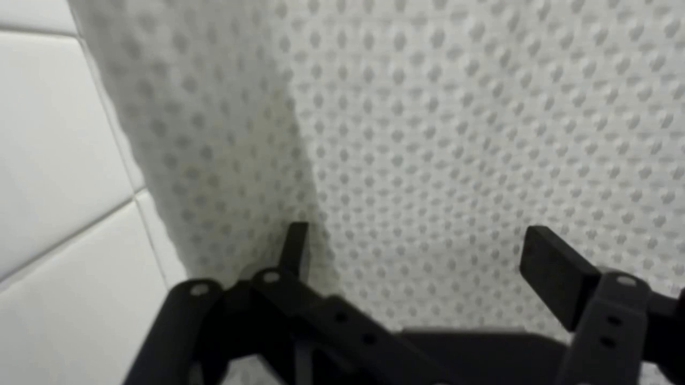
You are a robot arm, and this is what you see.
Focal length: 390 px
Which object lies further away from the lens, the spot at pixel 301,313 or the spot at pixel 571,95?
the spot at pixel 571,95
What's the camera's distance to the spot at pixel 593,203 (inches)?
6.4 inches
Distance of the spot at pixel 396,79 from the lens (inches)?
5.7 inches
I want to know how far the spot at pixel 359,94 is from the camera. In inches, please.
5.8 inches
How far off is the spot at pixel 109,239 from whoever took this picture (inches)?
7.0 inches
